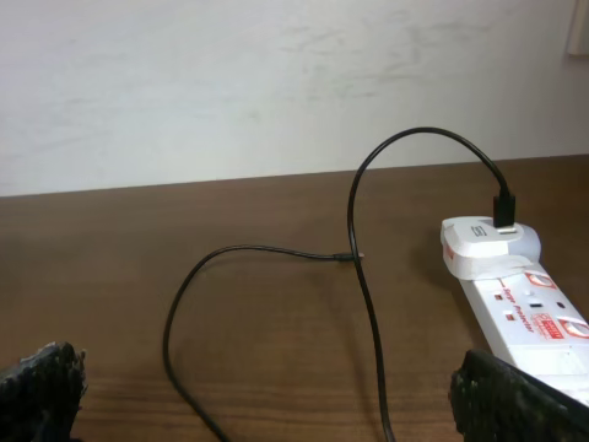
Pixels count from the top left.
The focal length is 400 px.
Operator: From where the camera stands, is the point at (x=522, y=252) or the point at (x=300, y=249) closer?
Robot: The point at (x=522, y=252) is nearer the lens.
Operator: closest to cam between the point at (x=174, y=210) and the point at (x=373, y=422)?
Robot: the point at (x=373, y=422)
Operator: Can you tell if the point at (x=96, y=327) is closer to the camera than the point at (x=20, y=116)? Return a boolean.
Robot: true
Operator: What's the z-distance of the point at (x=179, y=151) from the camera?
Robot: The depth is 61.7 cm.
